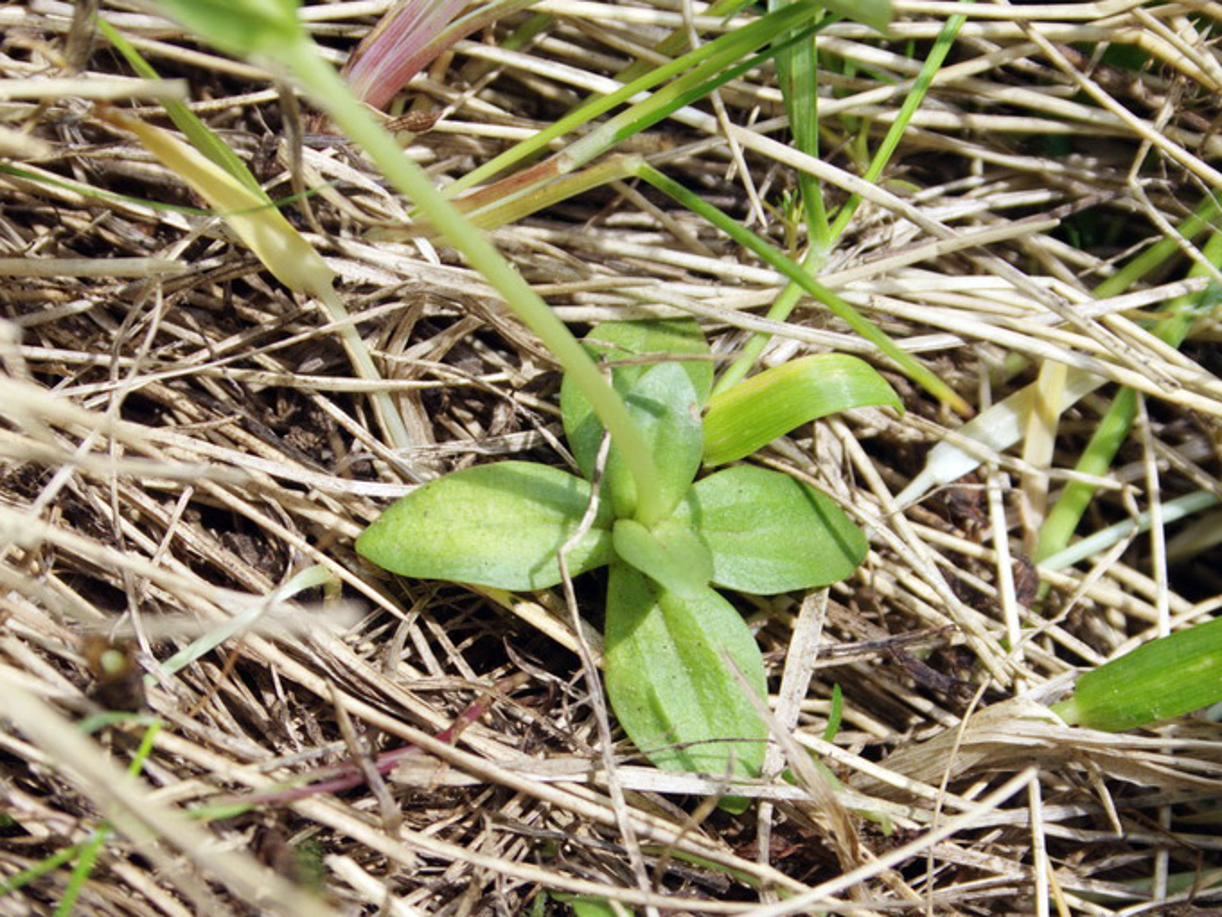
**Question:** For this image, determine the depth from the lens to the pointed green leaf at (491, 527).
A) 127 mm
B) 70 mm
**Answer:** A

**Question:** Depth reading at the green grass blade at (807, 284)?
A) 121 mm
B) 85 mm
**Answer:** A

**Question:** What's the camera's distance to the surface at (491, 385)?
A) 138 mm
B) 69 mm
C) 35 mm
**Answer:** A

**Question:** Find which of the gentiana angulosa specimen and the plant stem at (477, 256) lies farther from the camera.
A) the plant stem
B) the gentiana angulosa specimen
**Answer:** B

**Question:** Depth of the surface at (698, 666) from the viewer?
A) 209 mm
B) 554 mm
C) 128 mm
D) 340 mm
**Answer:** C

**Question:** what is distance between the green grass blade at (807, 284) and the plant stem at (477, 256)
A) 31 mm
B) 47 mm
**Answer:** A

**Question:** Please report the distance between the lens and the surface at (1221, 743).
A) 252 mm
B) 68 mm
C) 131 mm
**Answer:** C

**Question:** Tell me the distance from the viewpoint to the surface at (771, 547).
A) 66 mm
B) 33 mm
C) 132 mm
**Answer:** C

